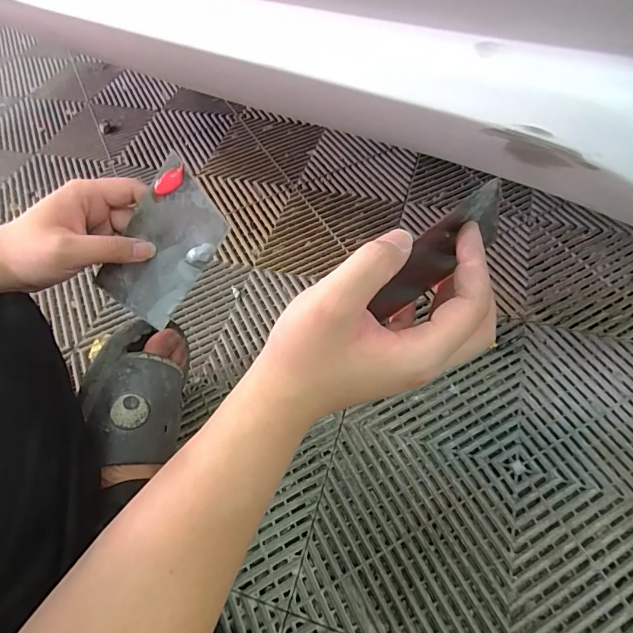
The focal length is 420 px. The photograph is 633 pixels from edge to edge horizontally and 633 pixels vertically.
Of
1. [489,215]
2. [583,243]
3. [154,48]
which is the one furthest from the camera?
[583,243]

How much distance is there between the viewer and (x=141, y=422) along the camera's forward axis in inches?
17.11

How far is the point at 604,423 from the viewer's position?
487 millimetres

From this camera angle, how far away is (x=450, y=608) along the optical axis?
40.6 centimetres

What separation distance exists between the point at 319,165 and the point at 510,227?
36.6 centimetres

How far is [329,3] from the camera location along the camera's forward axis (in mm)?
224

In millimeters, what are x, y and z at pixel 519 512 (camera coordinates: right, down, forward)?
(214, 207, 444)

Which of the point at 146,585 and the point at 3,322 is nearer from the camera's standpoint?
the point at 146,585

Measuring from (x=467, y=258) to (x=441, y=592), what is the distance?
356mm

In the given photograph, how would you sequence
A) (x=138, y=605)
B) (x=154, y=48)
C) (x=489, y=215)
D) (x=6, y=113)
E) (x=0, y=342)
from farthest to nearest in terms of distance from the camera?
(x=6, y=113) → (x=0, y=342) → (x=154, y=48) → (x=489, y=215) → (x=138, y=605)

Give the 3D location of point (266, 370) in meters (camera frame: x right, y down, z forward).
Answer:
(-0.027, 0.030, 0.230)

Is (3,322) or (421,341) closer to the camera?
(421,341)

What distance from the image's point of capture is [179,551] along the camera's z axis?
212 mm

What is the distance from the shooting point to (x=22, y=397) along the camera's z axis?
1.167ft

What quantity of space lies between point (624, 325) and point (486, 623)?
39.8 centimetres

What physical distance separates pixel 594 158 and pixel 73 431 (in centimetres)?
44.2

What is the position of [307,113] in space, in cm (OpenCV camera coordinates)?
(-0.7, -14.8, 30.6)

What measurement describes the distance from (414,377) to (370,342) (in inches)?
1.21

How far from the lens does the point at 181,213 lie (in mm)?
358

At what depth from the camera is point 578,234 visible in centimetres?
64.1

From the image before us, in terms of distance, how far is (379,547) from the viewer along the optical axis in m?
0.441

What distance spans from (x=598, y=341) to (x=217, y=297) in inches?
20.93

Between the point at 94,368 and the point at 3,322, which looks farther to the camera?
the point at 94,368
